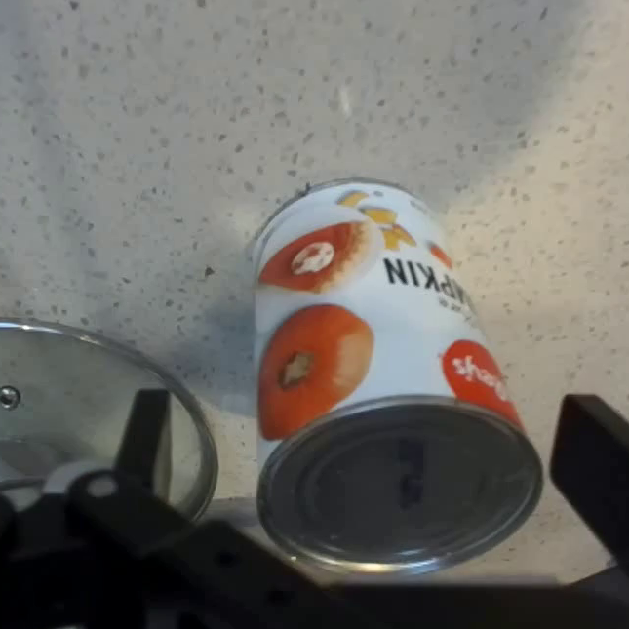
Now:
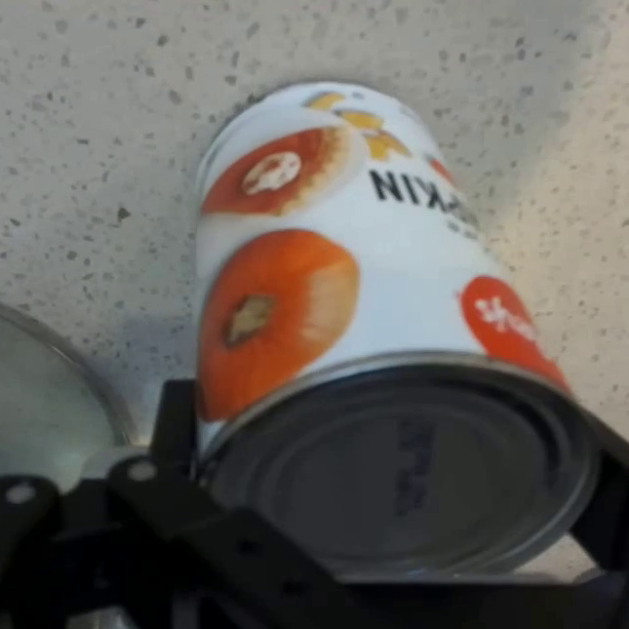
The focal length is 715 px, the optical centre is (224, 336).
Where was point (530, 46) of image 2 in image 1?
[530, 137]
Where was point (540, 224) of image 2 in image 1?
[550, 268]
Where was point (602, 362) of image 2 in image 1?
[615, 376]
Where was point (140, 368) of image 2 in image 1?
[222, 386]
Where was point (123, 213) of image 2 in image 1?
[209, 271]
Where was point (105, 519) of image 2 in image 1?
on the gripper
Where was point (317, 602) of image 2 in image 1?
on the gripper
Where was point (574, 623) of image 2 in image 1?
on the gripper
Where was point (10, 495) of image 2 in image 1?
on the gripper
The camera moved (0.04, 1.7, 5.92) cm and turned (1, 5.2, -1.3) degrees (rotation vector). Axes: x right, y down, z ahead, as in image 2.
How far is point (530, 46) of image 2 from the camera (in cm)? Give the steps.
Same point in image 1: (530, 137)
Lens distortion: small
Corrected for the turn = (530, 137) rotated by (-1, -5.2, 1.3) degrees = (459, 163)
Shift in y = 163 − 46 = 117 px
Pixels from centre = 163 − 336 = -173 px
Depth = (focal length × move down − pixels from centre × move ahead) ÷ shift = (715 × 1.7 − (-173) × 5.92) ÷ 117 = (1215.5 − (-1024.16)) ÷ 117 = 2239.66 ÷ 117 = 19.1 cm
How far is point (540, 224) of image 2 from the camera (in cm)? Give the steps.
Same point in image 1: (550, 268)
Lens distortion: small
Corrected for the turn = (550, 268) rotated by (-1, -5.2, 1.3) degrees = (475, 289)
Shift in x = 475 − 540 = -65 px
Pixels from centre = 475 − 224 = 251 px
Depth = (focal length × move right − pixels from centre × move ahead) ÷ shift = (715 × 0.04 − 251 × 5.92) ÷ (-65) = (28.6 − 1485.92) ÷ (-65) = -1457.32 ÷ (-65) = 22.4 cm
